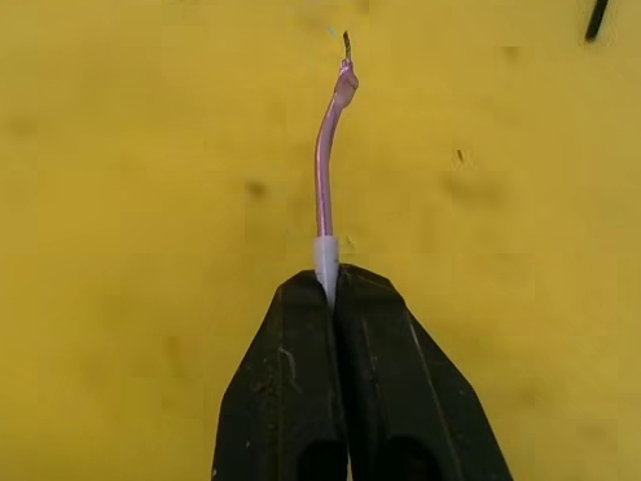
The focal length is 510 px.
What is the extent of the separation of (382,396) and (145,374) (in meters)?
0.060

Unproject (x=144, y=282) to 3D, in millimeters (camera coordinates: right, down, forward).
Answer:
(-39, 9, 111)

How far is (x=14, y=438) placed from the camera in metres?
0.097

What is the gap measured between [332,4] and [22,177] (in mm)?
95

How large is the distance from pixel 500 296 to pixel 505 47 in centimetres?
7.7

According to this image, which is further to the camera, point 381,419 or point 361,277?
point 361,277

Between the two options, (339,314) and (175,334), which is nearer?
(339,314)

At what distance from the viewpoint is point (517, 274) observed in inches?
5.29

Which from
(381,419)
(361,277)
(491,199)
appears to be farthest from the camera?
(491,199)

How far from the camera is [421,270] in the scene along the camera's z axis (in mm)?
128

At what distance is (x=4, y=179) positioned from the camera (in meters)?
0.110

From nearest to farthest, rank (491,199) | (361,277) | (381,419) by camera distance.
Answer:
1. (381,419)
2. (361,277)
3. (491,199)

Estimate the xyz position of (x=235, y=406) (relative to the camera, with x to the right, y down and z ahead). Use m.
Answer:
(-0.011, 0.022, 0.065)

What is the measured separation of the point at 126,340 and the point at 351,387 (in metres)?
0.058

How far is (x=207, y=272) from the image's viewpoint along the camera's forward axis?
0.376 feet

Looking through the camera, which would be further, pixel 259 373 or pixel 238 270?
pixel 238 270

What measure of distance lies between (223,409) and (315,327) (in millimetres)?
19

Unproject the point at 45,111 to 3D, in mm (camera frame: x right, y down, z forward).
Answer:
(-66, -31, 116)

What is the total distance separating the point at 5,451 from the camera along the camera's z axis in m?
0.096

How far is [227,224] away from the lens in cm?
11.9

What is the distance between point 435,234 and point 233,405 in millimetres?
81

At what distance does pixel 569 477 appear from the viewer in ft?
0.400

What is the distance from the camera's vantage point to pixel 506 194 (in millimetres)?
140
